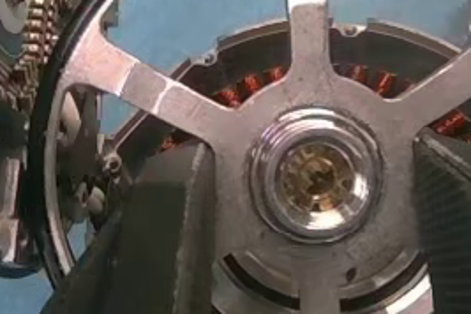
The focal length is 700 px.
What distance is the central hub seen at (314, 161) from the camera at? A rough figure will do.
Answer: About 10 cm from the camera.
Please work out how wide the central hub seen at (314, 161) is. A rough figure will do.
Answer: I'd put it at 2 cm.
